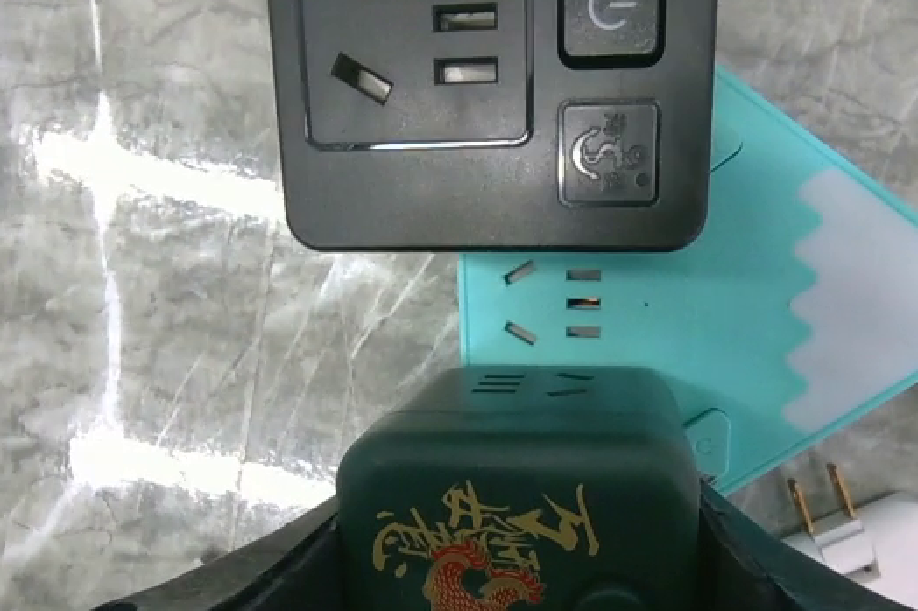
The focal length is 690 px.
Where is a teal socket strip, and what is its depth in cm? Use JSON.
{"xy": [824, 338], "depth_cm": 14.9}
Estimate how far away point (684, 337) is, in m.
0.150
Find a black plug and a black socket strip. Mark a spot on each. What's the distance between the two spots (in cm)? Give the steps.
Black plug: at (491, 198), depth ≈ 9.5 cm
Black socket strip: at (491, 111), depth ≈ 9.3 cm
Offset across the image ≈ 1.1 cm
Depth offset = 9.5 - 9.3 = 0.2 cm
Total distance = √(offset across the image² + depth offset²) = √(1.1² + 0.2²) = 1.1 cm
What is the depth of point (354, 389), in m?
0.188
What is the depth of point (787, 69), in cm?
17.9
